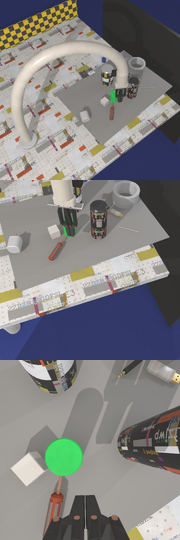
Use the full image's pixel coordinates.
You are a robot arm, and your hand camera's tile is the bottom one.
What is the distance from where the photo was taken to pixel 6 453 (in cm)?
19.0

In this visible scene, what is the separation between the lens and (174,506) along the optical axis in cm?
20.9

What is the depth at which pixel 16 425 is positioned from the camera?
0.190 metres

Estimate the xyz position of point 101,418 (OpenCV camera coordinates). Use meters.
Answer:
(0.017, -0.049, 0.197)

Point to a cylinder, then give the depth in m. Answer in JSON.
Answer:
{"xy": [63, 457], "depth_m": 0.135}

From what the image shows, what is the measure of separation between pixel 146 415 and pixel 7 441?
0.716 feet

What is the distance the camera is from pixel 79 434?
0.196 m

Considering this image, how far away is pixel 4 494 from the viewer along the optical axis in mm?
191

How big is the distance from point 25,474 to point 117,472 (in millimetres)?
132

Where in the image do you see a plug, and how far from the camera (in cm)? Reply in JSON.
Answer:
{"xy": [130, 367], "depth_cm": 19.0}

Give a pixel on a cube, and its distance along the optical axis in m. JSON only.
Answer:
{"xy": [30, 467], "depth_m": 0.162}

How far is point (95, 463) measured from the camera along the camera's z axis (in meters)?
0.198

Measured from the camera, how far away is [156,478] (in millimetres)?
205

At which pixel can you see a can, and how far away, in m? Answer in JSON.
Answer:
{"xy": [169, 440], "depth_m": 0.079}

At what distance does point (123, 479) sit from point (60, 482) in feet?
0.319

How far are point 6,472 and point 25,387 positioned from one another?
13.3 centimetres

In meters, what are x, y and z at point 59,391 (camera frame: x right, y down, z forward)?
(-0.045, -0.084, 0.182)

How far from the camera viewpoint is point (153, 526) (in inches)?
8.17

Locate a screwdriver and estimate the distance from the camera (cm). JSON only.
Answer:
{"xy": [54, 506], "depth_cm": 17.7}
